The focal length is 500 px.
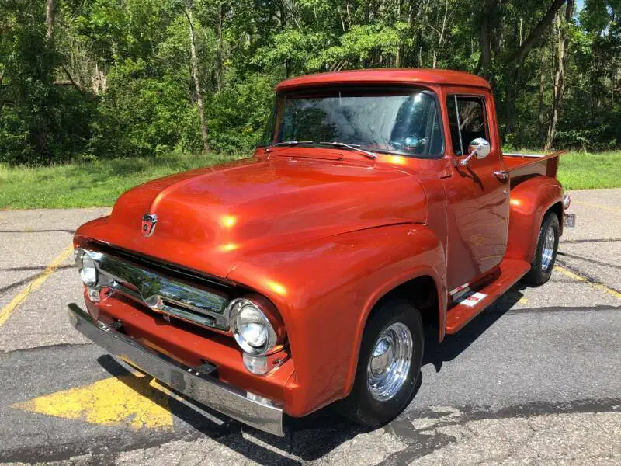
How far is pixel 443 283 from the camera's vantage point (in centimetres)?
304

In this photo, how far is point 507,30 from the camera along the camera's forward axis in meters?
31.2

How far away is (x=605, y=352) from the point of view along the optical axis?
3.87 meters

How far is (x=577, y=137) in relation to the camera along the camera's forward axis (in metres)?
31.4

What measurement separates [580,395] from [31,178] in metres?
13.9

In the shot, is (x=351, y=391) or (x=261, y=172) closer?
(x=351, y=391)

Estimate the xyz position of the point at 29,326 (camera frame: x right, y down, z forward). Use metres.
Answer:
(-2.44, 0.81, 4.31)

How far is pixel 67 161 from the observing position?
76.8 ft

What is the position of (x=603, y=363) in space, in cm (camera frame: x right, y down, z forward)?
(219, 97, 372)

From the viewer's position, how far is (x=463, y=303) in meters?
3.70

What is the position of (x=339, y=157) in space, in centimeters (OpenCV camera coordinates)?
(20, -53, 347)

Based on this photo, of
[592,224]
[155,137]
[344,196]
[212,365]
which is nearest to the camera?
[212,365]

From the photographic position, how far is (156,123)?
1192 inches

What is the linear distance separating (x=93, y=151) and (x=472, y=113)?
81.0 ft

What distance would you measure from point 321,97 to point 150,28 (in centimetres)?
3455

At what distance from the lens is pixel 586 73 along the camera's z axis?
3216 centimetres

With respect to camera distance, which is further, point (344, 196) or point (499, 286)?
point (499, 286)

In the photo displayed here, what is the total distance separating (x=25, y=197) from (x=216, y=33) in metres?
23.7

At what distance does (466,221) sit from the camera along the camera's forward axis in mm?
3641

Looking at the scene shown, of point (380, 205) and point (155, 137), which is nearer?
point (380, 205)

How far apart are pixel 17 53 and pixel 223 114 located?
1083 centimetres

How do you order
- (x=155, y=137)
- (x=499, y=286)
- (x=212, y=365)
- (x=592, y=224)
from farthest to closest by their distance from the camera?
1. (x=155, y=137)
2. (x=592, y=224)
3. (x=499, y=286)
4. (x=212, y=365)

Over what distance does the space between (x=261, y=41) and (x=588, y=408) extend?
85.9ft
